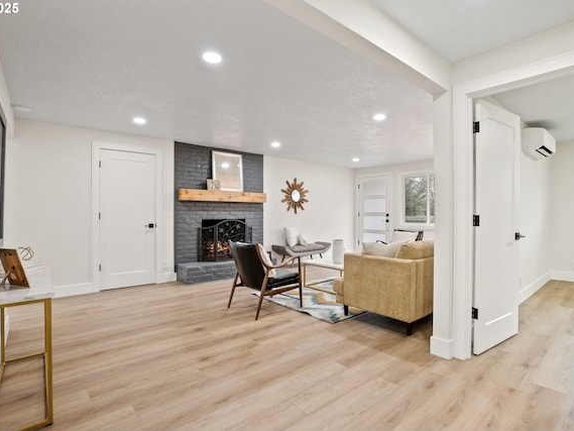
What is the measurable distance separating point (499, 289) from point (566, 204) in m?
3.65

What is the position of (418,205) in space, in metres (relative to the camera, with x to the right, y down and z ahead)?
(3.00, -0.23, 7.28)

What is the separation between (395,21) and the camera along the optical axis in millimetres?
1952

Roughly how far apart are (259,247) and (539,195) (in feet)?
13.2

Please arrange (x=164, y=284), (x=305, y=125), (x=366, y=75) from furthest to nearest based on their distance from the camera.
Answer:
(x=164, y=284), (x=305, y=125), (x=366, y=75)

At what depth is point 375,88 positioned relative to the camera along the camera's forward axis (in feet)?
9.84

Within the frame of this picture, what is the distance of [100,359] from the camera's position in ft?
8.09

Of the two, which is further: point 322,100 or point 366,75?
point 322,100

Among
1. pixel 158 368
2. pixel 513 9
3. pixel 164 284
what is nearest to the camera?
pixel 513 9

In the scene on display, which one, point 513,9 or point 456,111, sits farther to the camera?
point 456,111

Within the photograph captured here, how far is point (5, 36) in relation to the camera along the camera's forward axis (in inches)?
87.5

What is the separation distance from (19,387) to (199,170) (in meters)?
4.00

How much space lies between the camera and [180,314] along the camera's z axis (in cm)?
354

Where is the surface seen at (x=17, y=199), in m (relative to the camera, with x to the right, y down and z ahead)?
(-3.33, -0.20, 4.07)

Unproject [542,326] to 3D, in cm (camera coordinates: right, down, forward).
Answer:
(247, 107, 304)

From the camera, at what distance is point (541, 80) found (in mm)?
2080

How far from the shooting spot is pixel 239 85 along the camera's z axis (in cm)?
299

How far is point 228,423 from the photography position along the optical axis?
1688 millimetres

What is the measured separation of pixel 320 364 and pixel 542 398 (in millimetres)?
1351

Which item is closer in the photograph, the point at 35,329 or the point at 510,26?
the point at 510,26

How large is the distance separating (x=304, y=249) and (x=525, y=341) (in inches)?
169

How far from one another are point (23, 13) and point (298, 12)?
1717 millimetres

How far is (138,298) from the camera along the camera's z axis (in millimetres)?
4266
